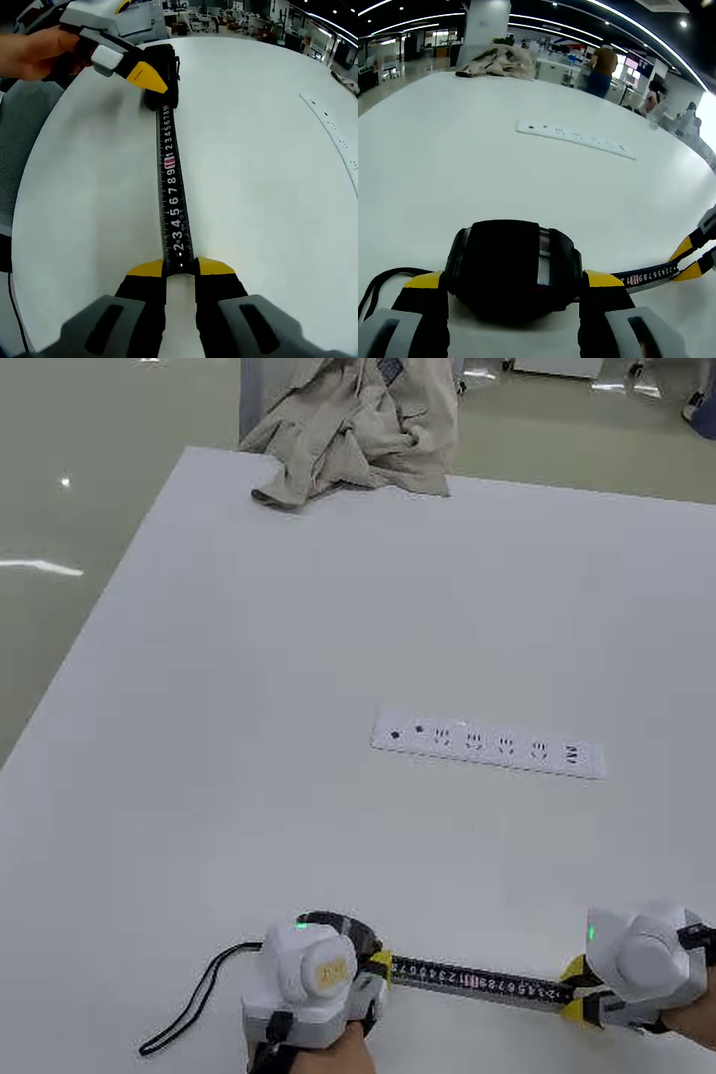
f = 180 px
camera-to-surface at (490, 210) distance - 0.185 meters
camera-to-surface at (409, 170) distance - 0.193 meters
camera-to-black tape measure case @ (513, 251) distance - 0.070 meters
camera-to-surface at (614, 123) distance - 0.554 meters
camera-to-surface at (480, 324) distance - 0.099 meters
